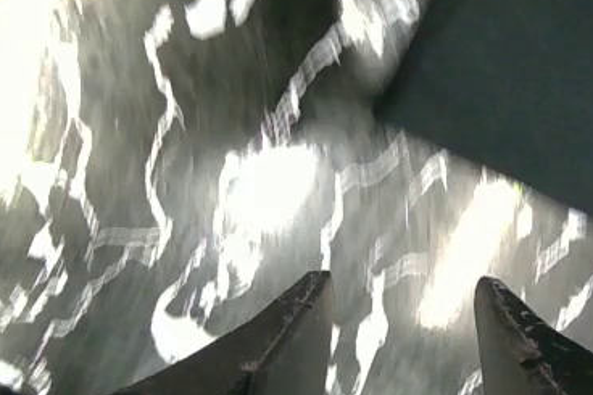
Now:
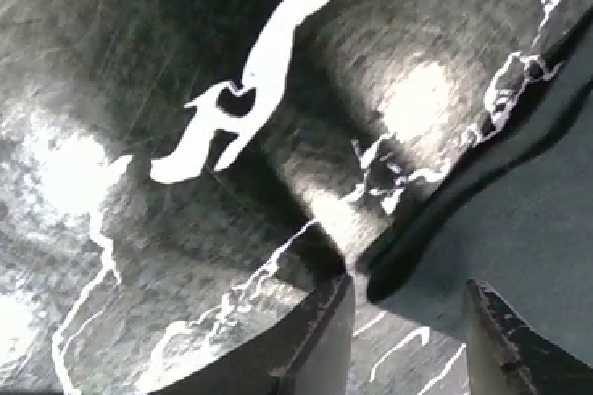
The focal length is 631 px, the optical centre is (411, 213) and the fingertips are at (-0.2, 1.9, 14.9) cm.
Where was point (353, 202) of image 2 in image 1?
[346, 41]
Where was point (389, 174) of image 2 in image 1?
[369, 12]
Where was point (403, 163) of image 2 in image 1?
[378, 1]
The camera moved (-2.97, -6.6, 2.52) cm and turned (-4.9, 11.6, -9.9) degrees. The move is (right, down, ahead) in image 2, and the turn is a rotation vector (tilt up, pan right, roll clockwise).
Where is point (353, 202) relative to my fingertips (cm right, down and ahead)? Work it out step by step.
Match in image 1: (346, 41)
Lens distortion: small
Corrected for the turn = (346, 41) rotated by (4.9, -11.6, 9.9) degrees = (247, -47)
Parallax in y = -47 - 202 = -249 px
Pixels from centre = -47 - 213 = -260 px
Depth = (focal length · move down - pixels from centre · move ahead) / parallax = (631 · (-6.6) - (-260) · 2.52) / (-249) = (-4164.6 - (-655.2)) / (-249) = -3509.4 / (-249) = 14.1 cm
Right of the camera = (x - centre x) · depth / focal length = (353 - 411) · 14.1 / 631 = -1.3 cm
Down from the camera = (y - centre y) · depth / focal length = (202 - 213) · 14.1 / 631 = -0.2 cm
Offset = (right, down, depth) - fingertips = (-1.3, -0.2, 14.1) - (-0.2, 1.9, 14.9) = (-1.1, -2.1, -0.8) cm
Would the fingertips close on that exact spot? no
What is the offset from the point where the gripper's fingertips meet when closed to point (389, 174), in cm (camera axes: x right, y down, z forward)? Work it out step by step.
Match in image 1: (369, 12)
Lens distortion: small
Corrected for the turn = (369, 12) rotated by (4.9, -11.6, 9.9) degrees = (277, -72)
Parallax in y = -72 - 174 = -246 px
Pixels from centre = -72 - 213 = -285 px
Depth = (focal length · move down - pixels from centre · move ahead) / parallax = (631 · (-6.6) - (-285) · 2.52) / (-246) = (-4164.6 - (-718.2)) / (-246) = -3446.4 / (-246) = 14.0 cm
Right of the camera = (x - centre x) · depth / focal length = (389 - 411) · 14.0 / 631 = -0.5 cm
Down from the camera = (y - centre y) · depth / focal length = (174 - 213) · 14.0 / 631 = -0.9 cm
Offset = (right, down, depth) - fingertips = (-0.5, -0.9, 14.0) - (-0.2, 1.9, 14.9) = (-0.3, -2.8, -0.9) cm
Would the fingertips close on that exact spot? no
